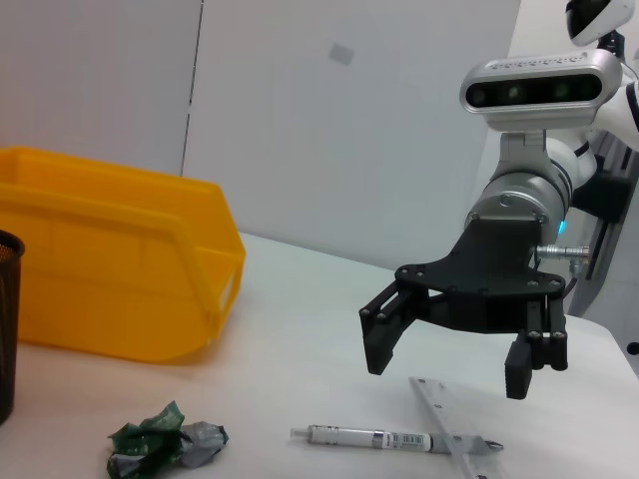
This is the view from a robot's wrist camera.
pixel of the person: No person in this image
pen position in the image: x=389, y=437
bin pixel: x=111, y=280
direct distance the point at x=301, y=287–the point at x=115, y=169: 24.8cm
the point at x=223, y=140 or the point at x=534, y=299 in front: The point at x=534, y=299
